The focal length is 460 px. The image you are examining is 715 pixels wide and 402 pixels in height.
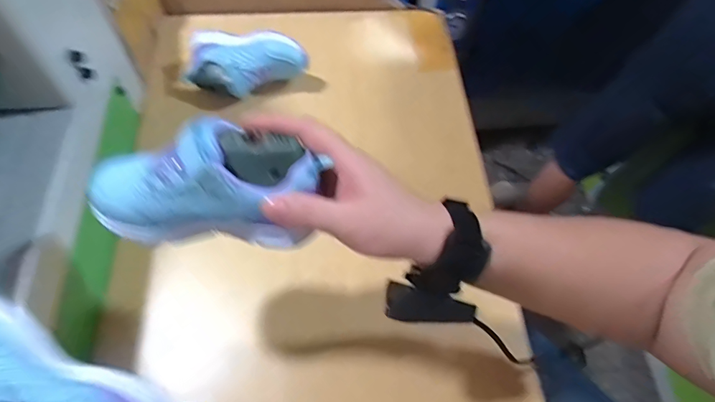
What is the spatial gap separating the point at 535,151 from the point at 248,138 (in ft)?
4.902

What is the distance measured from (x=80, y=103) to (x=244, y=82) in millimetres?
214

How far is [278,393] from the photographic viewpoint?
1.530 ft

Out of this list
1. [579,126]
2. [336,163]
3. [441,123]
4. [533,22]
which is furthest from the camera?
[533,22]

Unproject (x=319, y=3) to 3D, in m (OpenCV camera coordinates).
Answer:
(-0.064, -0.334, 0.769)

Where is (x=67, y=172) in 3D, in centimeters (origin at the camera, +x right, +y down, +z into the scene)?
(-28.9, -2.8, 45.5)

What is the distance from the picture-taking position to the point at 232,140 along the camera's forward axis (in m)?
0.308

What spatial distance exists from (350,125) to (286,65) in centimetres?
12.3

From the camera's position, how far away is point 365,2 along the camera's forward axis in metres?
0.763

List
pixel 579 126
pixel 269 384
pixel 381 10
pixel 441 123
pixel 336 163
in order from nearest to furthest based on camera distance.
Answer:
pixel 336 163, pixel 269 384, pixel 441 123, pixel 381 10, pixel 579 126

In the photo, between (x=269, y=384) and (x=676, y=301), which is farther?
(x=269, y=384)

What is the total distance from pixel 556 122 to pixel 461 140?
1.090 metres

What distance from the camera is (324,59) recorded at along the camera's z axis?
0.714 metres

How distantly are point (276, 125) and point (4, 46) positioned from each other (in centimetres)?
30.0

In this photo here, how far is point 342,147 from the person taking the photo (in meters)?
0.319

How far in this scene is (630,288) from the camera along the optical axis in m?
0.344

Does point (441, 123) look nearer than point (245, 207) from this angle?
No

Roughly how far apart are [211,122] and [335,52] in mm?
450

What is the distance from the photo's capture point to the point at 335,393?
1.526 ft

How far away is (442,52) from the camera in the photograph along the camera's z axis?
74.1 centimetres

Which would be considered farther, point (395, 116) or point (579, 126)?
point (579, 126)

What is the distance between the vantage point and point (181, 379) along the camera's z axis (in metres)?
0.473

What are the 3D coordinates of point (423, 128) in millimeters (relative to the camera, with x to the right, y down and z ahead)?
(93, -102, 638)
